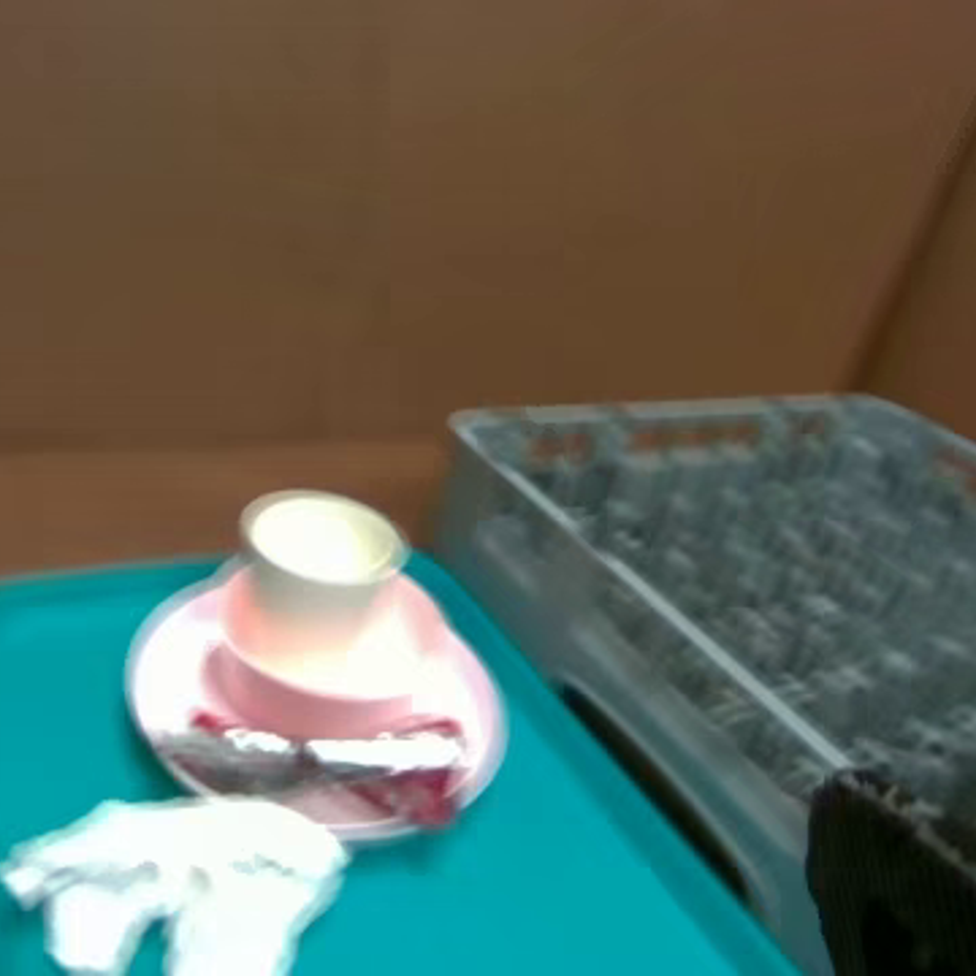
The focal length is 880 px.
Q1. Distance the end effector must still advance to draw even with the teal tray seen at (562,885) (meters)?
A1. around 0.204 meters

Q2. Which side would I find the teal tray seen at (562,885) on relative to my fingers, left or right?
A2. right

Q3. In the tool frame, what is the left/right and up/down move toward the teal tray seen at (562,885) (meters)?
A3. right by 0.076 meters; down by 0.258 meters

